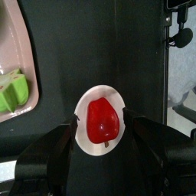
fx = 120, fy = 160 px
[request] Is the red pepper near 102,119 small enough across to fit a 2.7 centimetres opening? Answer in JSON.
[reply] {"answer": false}
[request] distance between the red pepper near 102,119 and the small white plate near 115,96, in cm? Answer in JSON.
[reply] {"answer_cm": 5.3}
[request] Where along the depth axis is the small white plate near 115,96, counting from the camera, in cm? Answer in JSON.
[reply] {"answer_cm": 21.1}
